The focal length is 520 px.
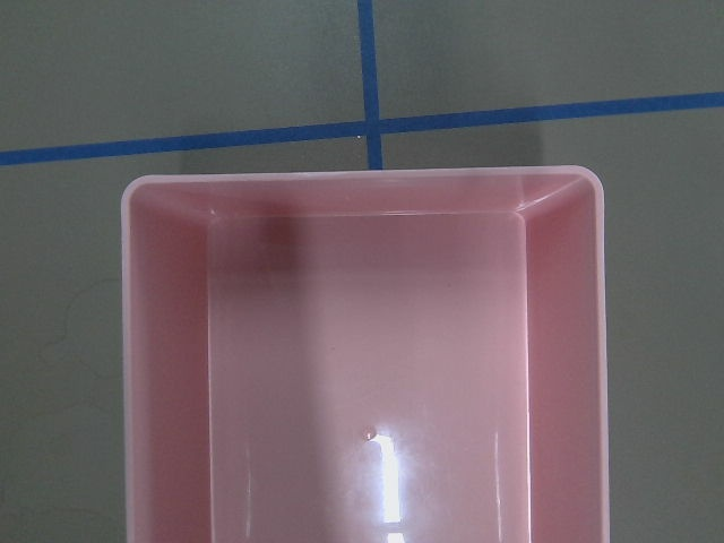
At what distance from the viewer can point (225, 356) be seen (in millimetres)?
368

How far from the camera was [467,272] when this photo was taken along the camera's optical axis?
363mm

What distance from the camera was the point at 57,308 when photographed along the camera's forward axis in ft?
1.239

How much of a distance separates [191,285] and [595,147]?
29.1 cm

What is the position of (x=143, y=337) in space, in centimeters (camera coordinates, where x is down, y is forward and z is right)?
(3.7, 28.3, -11.9)

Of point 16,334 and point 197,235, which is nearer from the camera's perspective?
point 197,235

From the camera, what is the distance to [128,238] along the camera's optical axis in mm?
271

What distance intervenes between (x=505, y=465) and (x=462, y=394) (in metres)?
0.057

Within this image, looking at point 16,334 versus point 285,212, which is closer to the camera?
point 285,212

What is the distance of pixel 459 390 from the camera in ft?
1.191

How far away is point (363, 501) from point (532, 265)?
0.201m

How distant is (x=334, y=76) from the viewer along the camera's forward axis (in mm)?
370

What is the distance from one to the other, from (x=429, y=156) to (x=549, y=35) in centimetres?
11.8

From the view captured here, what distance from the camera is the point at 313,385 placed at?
0.367m

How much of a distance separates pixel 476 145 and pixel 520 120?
0.035m

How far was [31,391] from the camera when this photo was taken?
378mm

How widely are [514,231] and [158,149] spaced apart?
25.8cm

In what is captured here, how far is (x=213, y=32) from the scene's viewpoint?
37.3 centimetres

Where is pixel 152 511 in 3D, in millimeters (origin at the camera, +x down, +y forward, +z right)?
(134, 290, -117)

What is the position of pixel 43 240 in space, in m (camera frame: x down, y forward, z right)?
(-0.021, 0.378, -0.232)
